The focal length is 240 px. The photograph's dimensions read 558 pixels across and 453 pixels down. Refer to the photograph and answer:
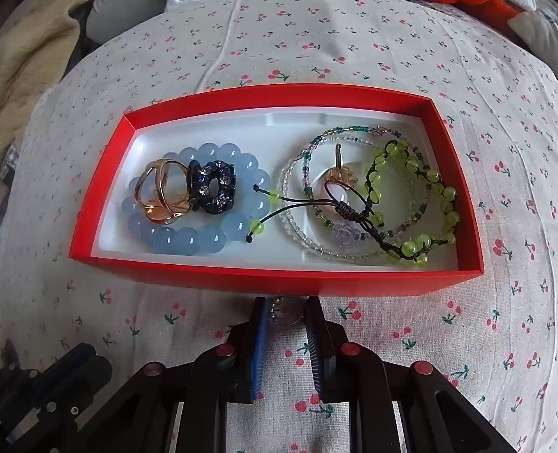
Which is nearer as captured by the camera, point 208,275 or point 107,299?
point 208,275

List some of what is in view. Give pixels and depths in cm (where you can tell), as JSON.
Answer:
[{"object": "silver ring", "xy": [284, 310]}, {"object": "red box", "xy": [271, 276], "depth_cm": 7.0}, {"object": "cherry-print cloth", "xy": [365, 39]}]

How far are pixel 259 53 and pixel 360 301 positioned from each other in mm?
246

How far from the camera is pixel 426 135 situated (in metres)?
0.100

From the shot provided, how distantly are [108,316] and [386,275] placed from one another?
160mm

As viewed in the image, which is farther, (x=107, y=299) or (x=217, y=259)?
(x=107, y=299)

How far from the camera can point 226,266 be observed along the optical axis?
0.291 feet

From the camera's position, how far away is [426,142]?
3.88 inches

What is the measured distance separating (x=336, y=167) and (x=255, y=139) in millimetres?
43

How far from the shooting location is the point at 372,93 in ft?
0.327

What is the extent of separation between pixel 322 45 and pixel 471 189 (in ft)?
0.646

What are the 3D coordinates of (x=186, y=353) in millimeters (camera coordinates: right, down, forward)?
(-52, 69, 112)

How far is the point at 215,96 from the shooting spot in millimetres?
110

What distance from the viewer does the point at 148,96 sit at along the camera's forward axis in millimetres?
199

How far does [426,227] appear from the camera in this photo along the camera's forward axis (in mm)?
85

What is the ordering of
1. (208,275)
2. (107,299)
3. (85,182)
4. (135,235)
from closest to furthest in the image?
1. (208,275)
2. (135,235)
3. (107,299)
4. (85,182)

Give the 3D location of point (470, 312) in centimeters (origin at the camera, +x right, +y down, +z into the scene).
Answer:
(10.7, 4.6, 9.7)

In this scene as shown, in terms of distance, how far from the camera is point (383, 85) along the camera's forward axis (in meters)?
0.159
